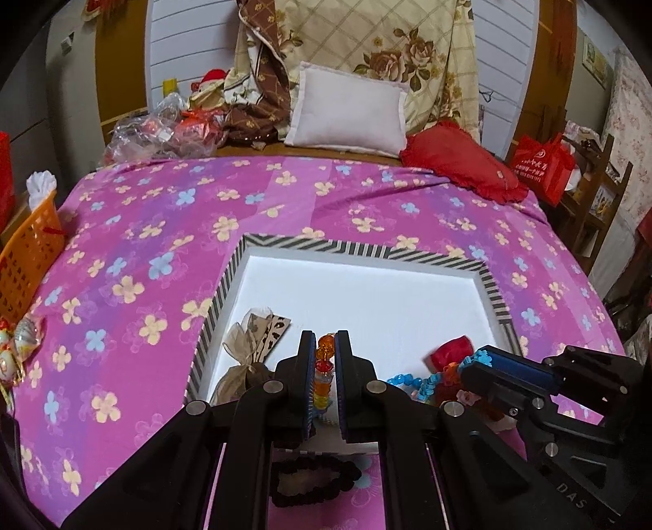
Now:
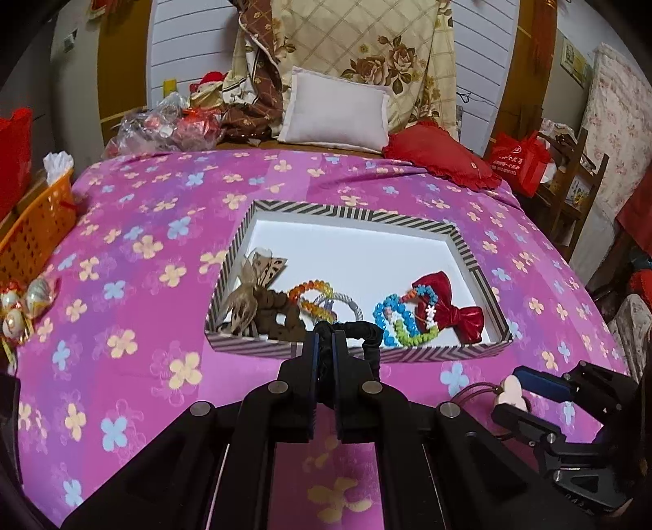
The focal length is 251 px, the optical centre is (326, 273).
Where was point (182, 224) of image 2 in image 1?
[164, 262]
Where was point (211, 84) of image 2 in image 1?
[213, 82]
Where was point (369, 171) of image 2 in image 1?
[386, 185]
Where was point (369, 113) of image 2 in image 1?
[385, 112]
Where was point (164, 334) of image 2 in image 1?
[146, 404]
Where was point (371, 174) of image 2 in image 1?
[388, 188]
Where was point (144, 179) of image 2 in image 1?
[134, 194]
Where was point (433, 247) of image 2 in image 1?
[458, 287]
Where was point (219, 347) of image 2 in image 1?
hidden
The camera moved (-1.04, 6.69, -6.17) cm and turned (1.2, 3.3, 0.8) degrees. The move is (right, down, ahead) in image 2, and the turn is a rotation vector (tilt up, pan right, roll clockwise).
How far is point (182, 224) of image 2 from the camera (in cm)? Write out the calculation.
In image 1: (164, 262)
Lens distortion: too large to triangulate
Depth by eye ≈ 32.7 cm
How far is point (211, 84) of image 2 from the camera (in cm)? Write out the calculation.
In image 1: (213, 82)
Lens distortion: too large to triangulate
Depth by eye ≈ 69.9 cm
